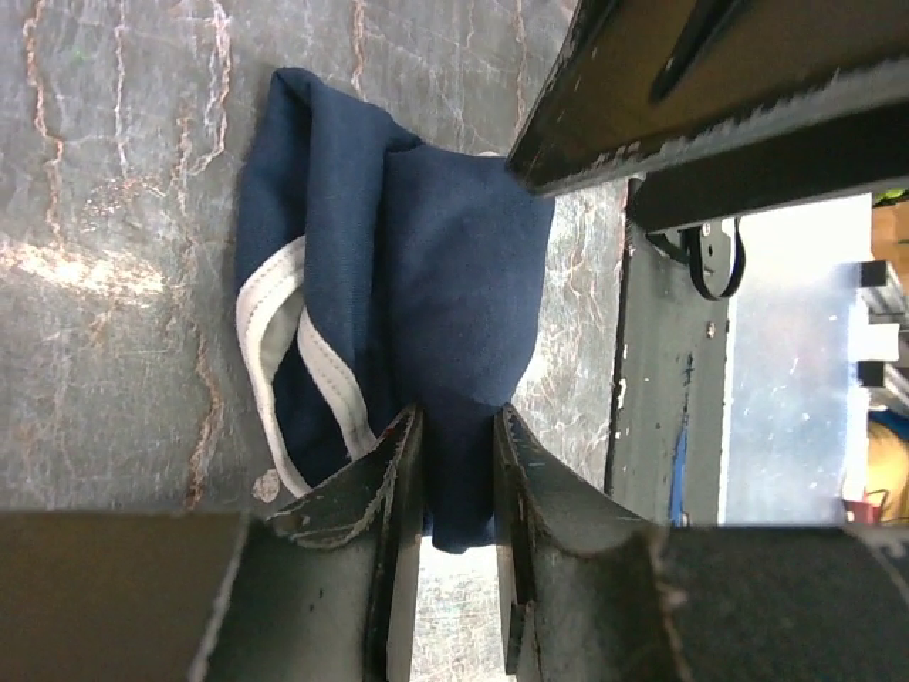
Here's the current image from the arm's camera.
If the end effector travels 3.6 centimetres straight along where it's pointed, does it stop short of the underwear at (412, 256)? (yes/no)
No.
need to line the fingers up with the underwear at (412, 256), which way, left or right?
Left.
